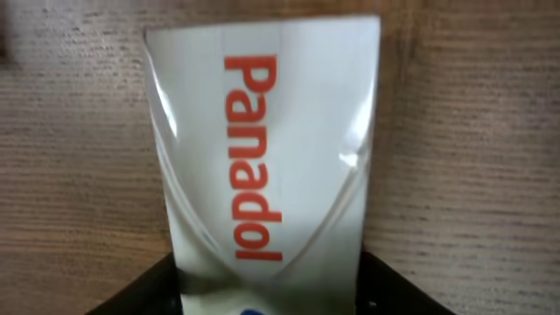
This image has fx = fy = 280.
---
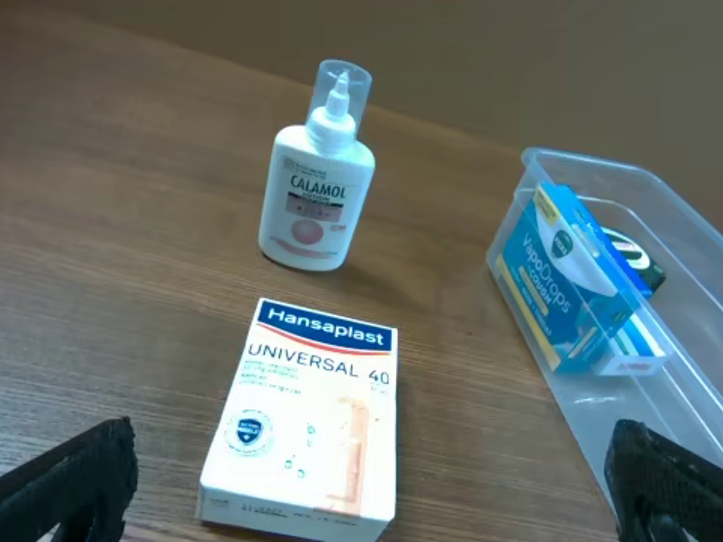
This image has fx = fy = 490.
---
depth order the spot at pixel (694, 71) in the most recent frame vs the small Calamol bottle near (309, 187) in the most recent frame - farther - the spot at pixel (694, 71) in the most recent frame
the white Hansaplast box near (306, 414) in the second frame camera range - 22.5cm
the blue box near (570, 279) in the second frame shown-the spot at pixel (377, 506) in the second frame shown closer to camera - the spot at pixel (377, 506) in the second frame shown
